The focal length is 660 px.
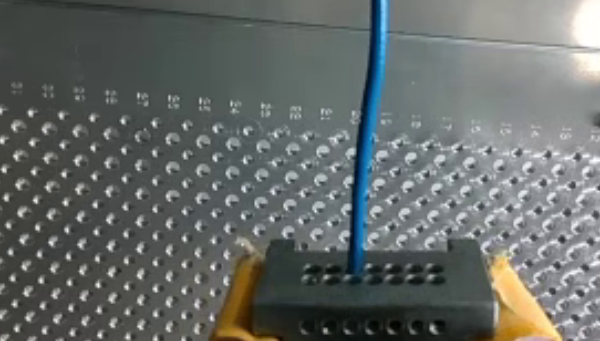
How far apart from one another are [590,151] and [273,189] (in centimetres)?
21.5

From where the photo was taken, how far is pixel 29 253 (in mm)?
486

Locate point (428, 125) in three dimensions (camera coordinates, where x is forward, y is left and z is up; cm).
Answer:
(43.7, -8.5, 3.0)

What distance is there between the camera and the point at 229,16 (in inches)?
16.87

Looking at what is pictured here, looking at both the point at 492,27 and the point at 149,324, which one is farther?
the point at 149,324

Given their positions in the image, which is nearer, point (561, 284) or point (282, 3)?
point (282, 3)

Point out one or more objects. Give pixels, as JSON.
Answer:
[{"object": "cable", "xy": [368, 102]}]

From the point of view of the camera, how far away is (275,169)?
45.4 cm

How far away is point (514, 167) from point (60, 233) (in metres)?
0.316

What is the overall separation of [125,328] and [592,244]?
0.341 meters

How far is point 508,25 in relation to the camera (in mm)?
414

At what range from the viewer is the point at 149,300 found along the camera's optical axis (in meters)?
0.492

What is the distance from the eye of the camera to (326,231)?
1.522 feet

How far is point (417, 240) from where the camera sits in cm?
46.0

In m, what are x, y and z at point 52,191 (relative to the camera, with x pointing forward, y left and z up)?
(0.473, 0.168, -0.015)

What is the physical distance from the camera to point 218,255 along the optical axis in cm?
47.5

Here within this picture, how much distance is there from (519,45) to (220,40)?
0.626 ft
